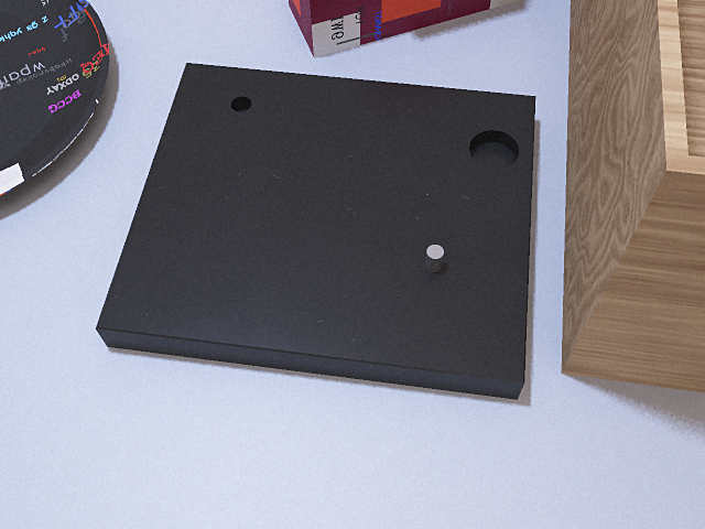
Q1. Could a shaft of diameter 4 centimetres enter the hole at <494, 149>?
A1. no

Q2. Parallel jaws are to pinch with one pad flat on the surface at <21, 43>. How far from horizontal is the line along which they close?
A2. roughly 90°

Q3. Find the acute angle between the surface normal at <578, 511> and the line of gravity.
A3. roughly 0°

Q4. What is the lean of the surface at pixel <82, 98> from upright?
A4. roughly 67°

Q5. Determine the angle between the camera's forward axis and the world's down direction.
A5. roughly 31°

